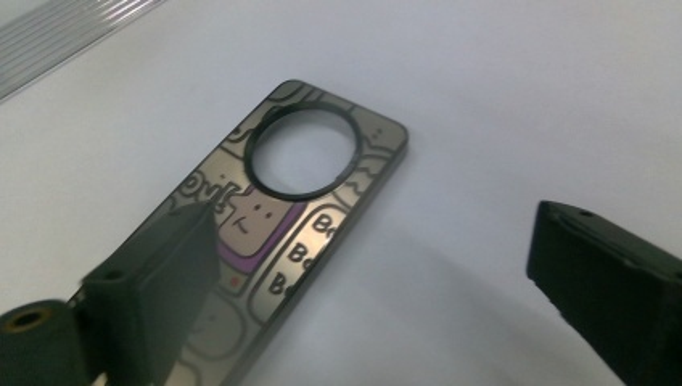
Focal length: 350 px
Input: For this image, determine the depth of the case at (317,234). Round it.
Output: 6 inches
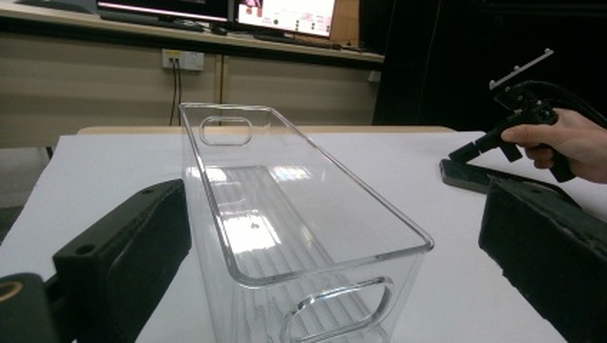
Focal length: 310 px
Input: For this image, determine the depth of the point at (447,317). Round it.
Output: 8 inches
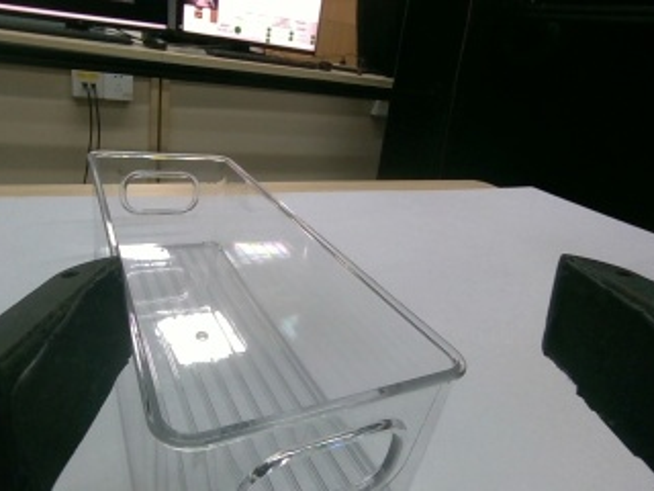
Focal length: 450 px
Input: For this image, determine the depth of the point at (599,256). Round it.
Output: 20 inches
